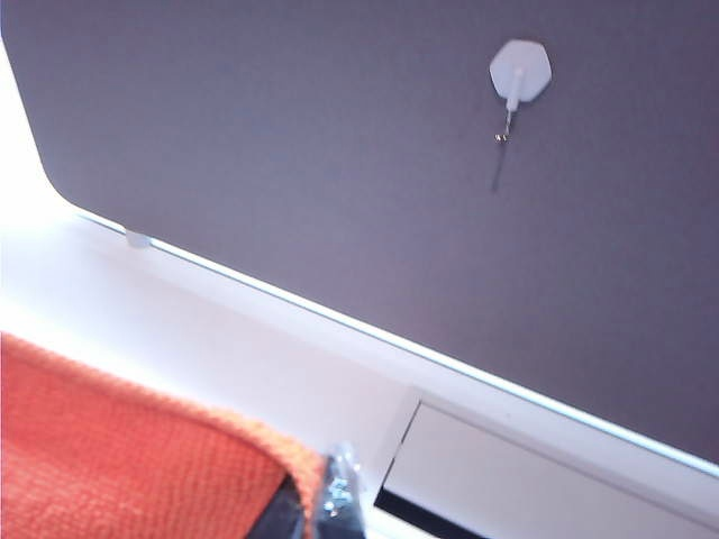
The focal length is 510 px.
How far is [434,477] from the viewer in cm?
35.8

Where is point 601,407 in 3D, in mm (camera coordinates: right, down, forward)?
(174, 103, 380)

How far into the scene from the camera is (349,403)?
1.307 feet

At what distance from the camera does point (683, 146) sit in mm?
259

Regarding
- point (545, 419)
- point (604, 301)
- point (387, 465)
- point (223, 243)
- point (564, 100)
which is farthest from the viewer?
point (223, 243)

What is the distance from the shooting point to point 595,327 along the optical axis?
1.121 feet

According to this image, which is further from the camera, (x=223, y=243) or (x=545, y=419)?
(x=223, y=243)

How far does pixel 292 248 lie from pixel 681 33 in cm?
29.4

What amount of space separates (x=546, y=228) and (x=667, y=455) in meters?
0.214

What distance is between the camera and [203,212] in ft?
1.453

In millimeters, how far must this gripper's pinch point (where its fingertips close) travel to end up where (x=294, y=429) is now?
295

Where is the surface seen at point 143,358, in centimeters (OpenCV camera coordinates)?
(-17.8, 7.2, 40.9)

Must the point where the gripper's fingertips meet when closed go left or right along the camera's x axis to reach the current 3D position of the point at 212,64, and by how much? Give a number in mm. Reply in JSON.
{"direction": "left", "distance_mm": 96}

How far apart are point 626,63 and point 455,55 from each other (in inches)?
3.35

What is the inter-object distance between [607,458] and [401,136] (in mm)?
284

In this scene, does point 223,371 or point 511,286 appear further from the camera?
point 223,371

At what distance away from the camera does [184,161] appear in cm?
41.6

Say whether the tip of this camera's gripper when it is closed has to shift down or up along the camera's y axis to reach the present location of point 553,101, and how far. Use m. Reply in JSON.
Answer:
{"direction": "up", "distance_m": 0.126}

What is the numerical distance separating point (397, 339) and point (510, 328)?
4.20 inches

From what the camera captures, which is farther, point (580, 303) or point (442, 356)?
point (442, 356)

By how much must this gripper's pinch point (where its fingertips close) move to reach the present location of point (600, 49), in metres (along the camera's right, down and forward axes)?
(0.123, -0.143, 0.154)

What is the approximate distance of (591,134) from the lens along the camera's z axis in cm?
27.4

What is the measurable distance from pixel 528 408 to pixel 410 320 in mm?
118

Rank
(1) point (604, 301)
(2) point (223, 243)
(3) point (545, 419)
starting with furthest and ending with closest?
(2) point (223, 243), (3) point (545, 419), (1) point (604, 301)

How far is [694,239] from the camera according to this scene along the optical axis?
28.2 centimetres

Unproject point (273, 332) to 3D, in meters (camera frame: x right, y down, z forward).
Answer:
(-0.081, 0.057, 0.447)

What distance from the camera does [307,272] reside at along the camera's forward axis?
432mm
